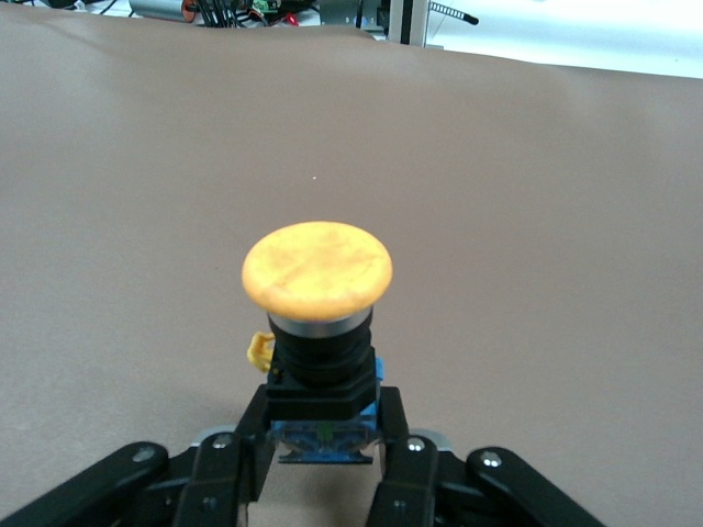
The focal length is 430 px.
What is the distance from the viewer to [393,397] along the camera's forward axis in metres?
0.15

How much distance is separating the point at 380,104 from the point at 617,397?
0.32 metres

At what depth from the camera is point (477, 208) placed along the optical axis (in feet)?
0.97

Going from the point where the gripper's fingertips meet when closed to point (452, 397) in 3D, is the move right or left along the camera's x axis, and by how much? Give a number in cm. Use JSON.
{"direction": "right", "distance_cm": 5.5}

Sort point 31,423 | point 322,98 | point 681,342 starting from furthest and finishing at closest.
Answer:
point 322,98, point 681,342, point 31,423

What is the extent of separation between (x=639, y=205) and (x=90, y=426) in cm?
35.6

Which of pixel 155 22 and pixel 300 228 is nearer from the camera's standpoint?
pixel 300 228

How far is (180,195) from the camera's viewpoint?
1.005 feet

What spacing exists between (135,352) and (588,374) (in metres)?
0.23

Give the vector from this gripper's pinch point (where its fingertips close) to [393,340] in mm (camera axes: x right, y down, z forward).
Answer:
(30, -25, 55)

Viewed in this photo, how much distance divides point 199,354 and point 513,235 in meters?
0.20

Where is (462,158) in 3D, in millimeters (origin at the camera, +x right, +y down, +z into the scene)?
(87, -88, 342)

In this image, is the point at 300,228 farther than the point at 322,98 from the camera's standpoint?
No

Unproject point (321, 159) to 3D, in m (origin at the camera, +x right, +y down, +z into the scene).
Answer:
(-0.027, -0.087, 0.340)

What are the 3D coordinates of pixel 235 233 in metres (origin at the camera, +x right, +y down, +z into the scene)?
(-0.078, -0.023, 0.278)

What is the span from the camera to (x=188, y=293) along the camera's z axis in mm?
242

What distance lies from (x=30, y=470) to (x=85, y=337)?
0.07 metres

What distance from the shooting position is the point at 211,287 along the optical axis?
246 millimetres

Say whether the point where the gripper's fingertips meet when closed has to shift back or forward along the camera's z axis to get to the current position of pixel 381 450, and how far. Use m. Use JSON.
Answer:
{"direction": "back", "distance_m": 0.030}

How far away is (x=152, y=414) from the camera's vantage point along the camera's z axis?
191mm

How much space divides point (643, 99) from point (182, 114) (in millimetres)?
447

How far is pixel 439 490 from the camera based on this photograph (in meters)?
0.10

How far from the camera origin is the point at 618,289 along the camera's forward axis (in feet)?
0.80

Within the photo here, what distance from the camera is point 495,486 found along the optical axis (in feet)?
0.33

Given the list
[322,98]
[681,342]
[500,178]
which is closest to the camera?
[681,342]

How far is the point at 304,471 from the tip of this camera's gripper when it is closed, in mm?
26

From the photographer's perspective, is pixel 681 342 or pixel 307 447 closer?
pixel 307 447
